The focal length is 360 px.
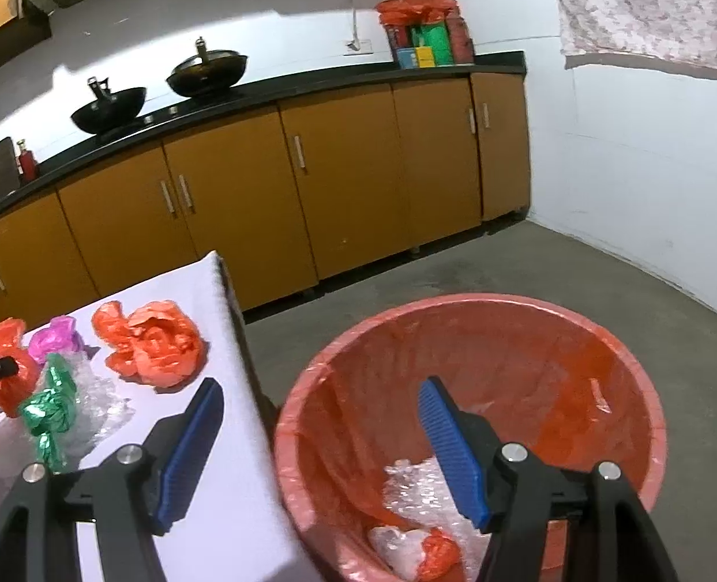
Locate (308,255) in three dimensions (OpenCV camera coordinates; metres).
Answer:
(-0.173, -0.125, 1.236)

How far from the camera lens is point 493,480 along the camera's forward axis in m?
0.071

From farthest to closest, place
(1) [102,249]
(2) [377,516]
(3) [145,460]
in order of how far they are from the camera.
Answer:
(1) [102,249] → (2) [377,516] → (3) [145,460]

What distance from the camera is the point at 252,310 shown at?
51.75 inches

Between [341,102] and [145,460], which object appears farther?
[341,102]

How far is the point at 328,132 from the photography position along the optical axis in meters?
1.079

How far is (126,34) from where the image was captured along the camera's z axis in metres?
0.997

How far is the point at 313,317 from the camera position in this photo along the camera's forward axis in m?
1.223

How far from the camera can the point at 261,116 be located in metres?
0.969

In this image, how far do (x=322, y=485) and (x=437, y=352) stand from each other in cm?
17.7

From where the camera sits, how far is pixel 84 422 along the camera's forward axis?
20.9 cm

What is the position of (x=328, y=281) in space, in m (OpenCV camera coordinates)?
(-0.119, -0.038, 1.408)

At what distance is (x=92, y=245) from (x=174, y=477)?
45.18 inches

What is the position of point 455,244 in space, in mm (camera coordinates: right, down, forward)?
(436, -206, 1534)

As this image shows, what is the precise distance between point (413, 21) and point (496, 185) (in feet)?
2.959

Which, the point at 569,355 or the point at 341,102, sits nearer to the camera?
the point at 569,355

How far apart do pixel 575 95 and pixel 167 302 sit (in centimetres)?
159.4

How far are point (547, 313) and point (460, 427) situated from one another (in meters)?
0.250

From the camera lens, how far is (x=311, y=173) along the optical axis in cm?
111.5

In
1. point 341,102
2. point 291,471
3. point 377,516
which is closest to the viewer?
point 291,471

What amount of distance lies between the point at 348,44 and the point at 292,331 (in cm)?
140.2

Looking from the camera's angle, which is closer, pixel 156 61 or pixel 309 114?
pixel 309 114

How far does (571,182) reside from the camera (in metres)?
1.333
